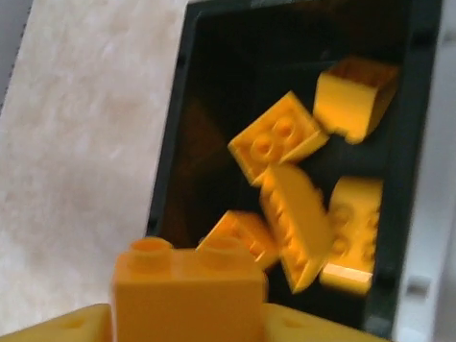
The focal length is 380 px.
Question: Could you tell me how far to the left or right the orange-yellow brick is from the fingers (cm)?
Answer: Just about 0.1 cm to the right.

Question: Which direction and how far sideways to align the fingertips with the sorted bricks (cm)?
Answer: Probably 5.8 cm to the right.

Question: Tell me whether the jaws would still fall short of the sorted bricks once pushed 20 cm along their axis.
Answer: Nope.

